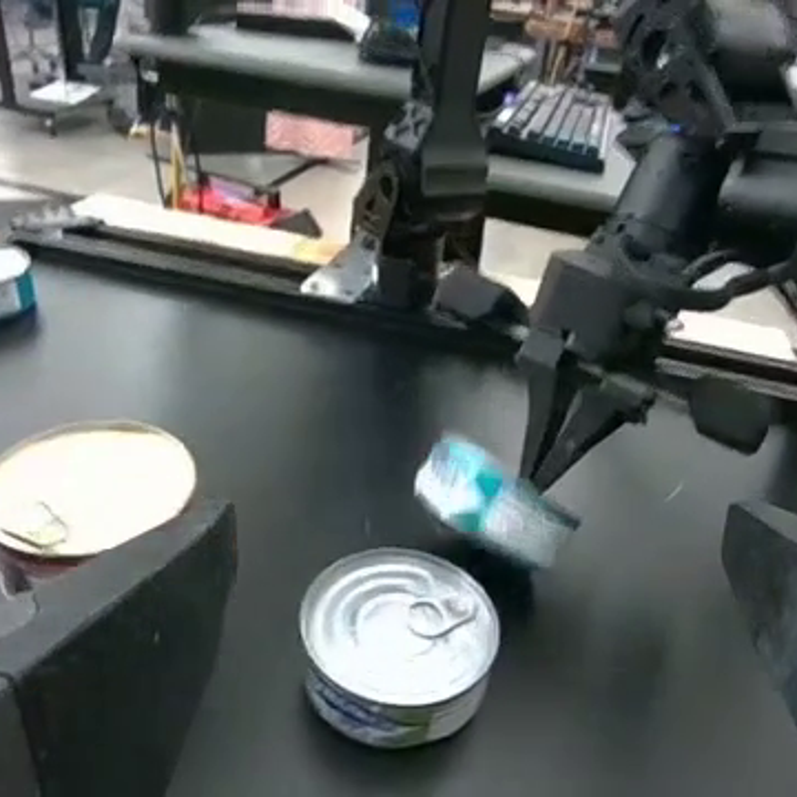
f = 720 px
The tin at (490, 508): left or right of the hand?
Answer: Right.
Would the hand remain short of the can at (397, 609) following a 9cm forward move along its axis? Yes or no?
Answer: Yes.
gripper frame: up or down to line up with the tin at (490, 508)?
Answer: Down.
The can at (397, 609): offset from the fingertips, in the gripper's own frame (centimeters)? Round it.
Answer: Left 2cm, down 14cm and forward 17cm.
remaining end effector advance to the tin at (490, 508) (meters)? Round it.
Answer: 0.23m.
